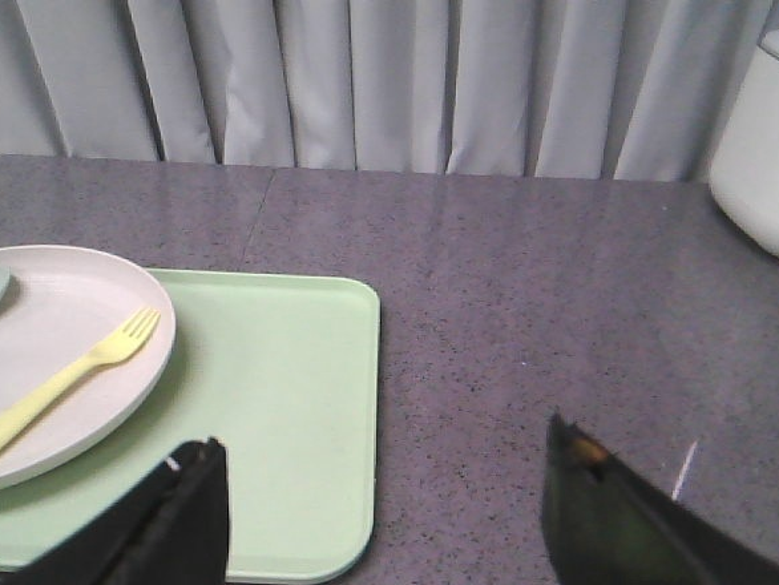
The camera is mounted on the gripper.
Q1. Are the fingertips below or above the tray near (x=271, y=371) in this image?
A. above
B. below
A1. B.

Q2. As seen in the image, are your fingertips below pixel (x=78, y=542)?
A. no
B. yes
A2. A.

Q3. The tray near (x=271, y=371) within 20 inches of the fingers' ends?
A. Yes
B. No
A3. A.

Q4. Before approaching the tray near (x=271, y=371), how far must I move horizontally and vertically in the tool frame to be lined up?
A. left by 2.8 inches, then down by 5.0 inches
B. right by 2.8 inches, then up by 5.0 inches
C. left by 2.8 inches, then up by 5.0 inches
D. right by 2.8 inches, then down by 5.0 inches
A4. A.

